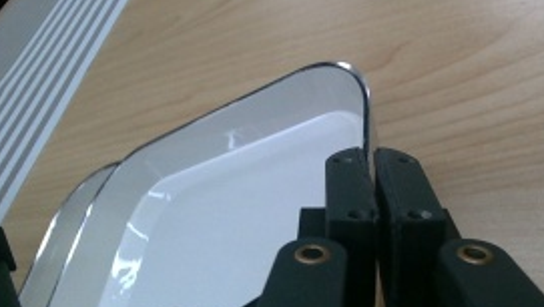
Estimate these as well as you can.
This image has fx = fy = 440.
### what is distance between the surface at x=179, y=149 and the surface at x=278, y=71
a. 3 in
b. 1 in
a

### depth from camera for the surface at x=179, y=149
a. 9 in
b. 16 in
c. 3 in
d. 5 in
a

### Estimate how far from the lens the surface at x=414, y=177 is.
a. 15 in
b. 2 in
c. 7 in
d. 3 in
d

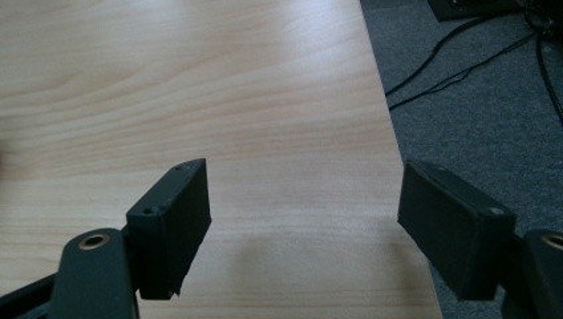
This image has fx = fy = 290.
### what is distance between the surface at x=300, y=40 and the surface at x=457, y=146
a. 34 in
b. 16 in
a

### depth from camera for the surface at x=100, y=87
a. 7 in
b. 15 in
a

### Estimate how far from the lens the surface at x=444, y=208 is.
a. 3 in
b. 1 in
a

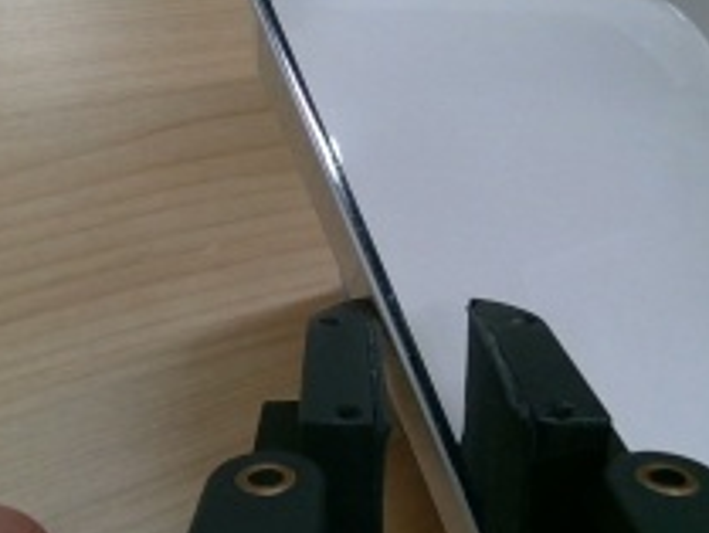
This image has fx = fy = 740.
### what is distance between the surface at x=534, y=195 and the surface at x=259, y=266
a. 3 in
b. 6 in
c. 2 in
a

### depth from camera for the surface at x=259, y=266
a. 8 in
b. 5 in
a

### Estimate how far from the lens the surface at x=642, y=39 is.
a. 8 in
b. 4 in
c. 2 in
a

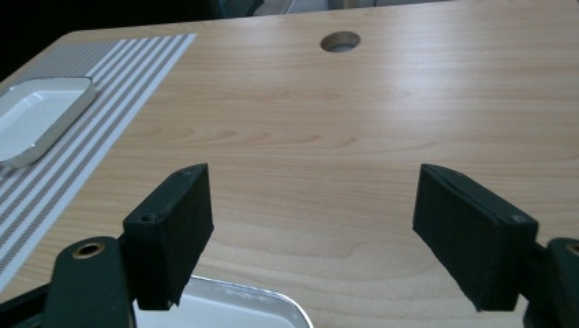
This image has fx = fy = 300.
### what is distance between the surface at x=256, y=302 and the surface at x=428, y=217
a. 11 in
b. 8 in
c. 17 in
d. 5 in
d

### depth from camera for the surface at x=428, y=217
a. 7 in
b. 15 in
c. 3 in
c

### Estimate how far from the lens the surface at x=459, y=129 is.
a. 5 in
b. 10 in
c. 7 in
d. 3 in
b

